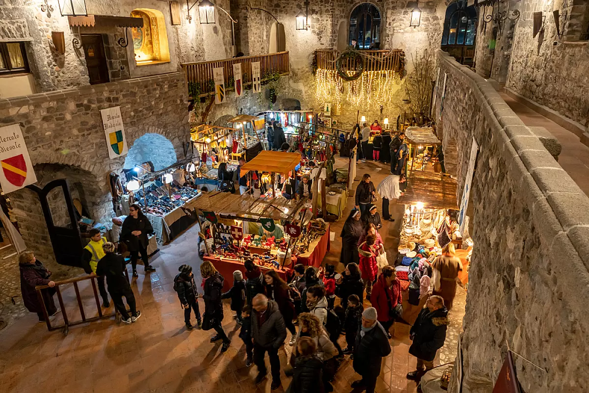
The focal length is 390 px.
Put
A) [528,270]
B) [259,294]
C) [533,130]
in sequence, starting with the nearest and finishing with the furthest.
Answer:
[528,270], [533,130], [259,294]

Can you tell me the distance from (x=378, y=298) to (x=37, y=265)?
5.51m

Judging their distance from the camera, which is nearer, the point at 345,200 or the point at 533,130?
the point at 533,130

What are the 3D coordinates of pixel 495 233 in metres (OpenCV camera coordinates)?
(1.52, 0.28, 2.96)

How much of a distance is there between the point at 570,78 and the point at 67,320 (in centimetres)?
883

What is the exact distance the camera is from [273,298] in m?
5.62

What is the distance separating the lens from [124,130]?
9.77 m

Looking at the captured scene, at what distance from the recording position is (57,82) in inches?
353

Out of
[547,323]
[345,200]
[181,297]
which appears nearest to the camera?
[547,323]

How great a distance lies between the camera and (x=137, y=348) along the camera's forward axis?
20.0ft

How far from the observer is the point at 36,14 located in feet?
26.9

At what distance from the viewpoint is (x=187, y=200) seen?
34.0ft

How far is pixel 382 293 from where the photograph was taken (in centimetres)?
559

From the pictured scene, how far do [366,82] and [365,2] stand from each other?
3.63 metres

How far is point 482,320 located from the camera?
294 centimetres

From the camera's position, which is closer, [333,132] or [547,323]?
[547,323]

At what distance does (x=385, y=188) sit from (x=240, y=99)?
858 centimetres

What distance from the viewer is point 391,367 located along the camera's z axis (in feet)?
18.2

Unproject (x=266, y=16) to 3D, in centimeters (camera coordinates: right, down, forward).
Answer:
(-128, -814, 1770)

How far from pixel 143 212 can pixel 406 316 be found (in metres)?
6.40

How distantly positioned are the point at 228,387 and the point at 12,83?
767 centimetres

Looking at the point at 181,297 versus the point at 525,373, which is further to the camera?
the point at 181,297

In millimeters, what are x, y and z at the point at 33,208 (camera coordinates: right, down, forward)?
(-5868, 259, 8805)
